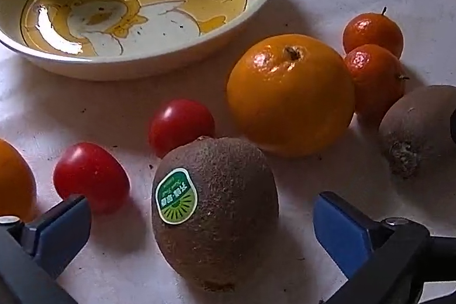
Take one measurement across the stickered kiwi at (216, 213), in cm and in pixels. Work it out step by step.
True span ≈ 3.9 cm
Endpoints: (151, 213), (279, 213)
Span in pixels = 279 - 151 = 128 px
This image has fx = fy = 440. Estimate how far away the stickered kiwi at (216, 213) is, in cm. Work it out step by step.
Distance = focal length × true span / span in pixels = 440 × 3.9 / 128 = 13.4 cm
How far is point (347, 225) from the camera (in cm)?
11.3
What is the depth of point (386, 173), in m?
0.20
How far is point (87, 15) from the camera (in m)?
0.29
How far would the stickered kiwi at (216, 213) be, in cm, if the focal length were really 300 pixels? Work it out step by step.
Distance = focal length × true span / span in pixels = 300 × 3.9 / 128 = 9.1 cm
